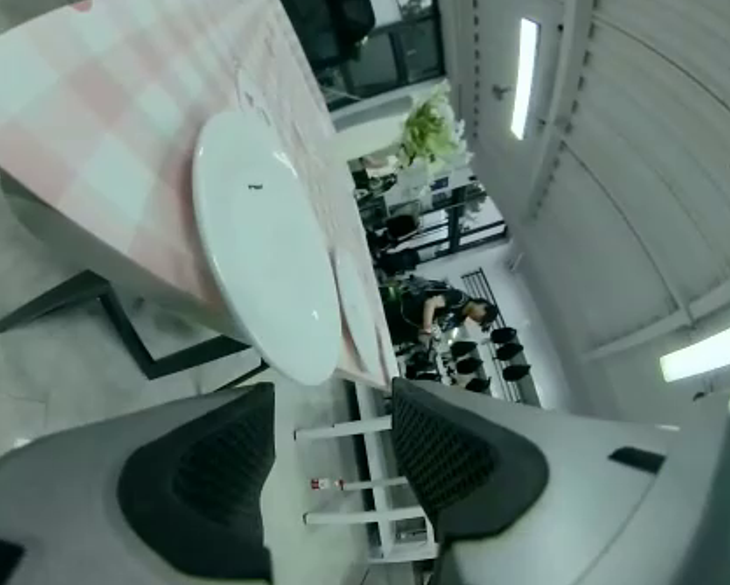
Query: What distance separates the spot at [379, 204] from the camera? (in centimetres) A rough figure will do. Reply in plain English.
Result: From where the picture was taken, the spot at [379, 204] is about 506cm away.
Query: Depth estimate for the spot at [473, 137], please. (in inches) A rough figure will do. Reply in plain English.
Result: The distance between the lens and the spot at [473, 137] is 161in.
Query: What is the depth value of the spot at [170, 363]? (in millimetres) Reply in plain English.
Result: The camera sees the spot at [170, 363] at a depth of 643mm.
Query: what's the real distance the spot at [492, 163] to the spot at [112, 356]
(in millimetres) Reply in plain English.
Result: The Euclidean distance from the spot at [492, 163] to the spot at [112, 356] measures 4847mm.
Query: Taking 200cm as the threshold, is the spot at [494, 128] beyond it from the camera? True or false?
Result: true
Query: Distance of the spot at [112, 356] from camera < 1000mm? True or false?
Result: true
